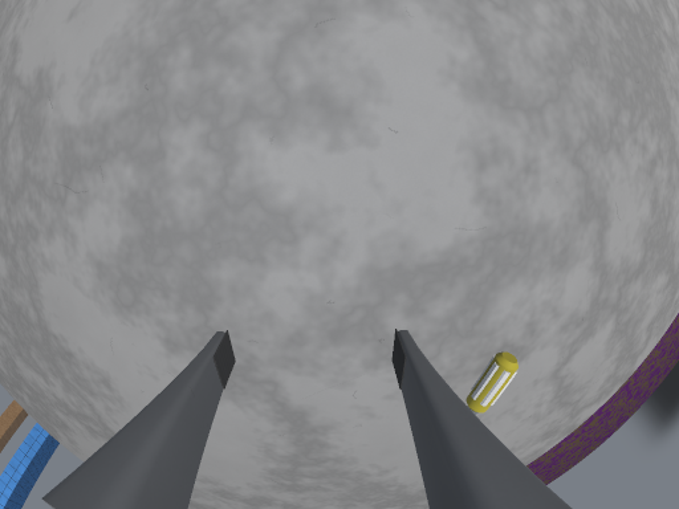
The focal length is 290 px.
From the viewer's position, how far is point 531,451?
216 millimetres

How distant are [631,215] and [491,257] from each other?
0.13 m

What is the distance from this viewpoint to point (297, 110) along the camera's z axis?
0.341 ft

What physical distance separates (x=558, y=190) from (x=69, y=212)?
0.27m

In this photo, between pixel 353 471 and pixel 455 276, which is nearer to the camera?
pixel 455 276

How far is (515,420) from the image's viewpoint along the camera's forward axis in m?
0.18

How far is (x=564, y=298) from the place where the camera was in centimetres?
14.1

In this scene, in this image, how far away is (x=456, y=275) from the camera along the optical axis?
0.432 ft

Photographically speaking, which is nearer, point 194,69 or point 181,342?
point 194,69

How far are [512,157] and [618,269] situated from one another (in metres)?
0.13

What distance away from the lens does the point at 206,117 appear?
0.10 meters

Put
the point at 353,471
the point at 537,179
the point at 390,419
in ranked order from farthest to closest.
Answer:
the point at 353,471, the point at 390,419, the point at 537,179

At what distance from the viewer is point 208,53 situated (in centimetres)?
9.2

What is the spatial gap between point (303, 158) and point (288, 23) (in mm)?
60

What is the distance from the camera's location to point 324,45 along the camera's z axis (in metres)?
0.09

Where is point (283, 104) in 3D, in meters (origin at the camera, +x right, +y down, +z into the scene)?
(-0.023, -0.060, 0.103)

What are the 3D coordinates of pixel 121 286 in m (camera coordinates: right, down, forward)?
(-0.125, 0.019, 0.130)

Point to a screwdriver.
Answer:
(492,382)
